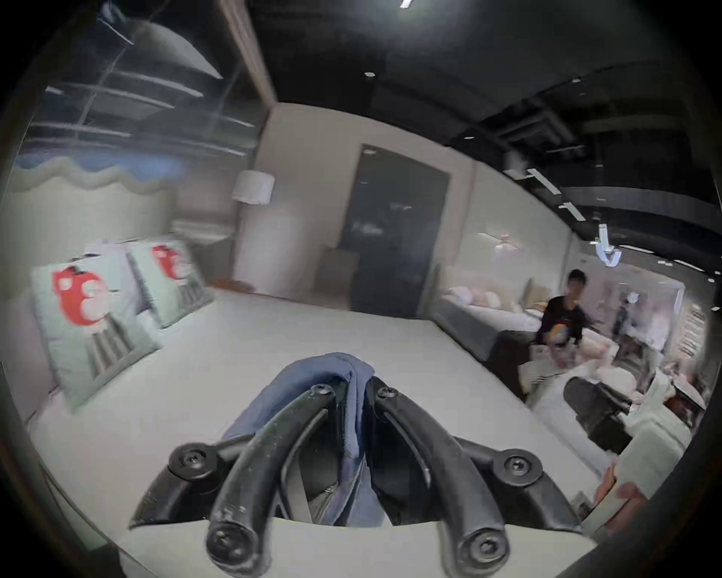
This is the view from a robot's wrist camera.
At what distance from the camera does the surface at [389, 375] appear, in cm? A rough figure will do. About 76 cm.
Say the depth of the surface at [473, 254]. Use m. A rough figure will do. The depth is 3.21 m.
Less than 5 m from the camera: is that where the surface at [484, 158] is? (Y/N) Y
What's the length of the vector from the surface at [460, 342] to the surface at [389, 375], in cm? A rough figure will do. Roughly 191 cm.
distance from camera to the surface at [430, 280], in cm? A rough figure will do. Looks like 320 cm.
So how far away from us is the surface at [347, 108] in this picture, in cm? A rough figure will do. The camera is 233 cm from the surface at [347, 108].
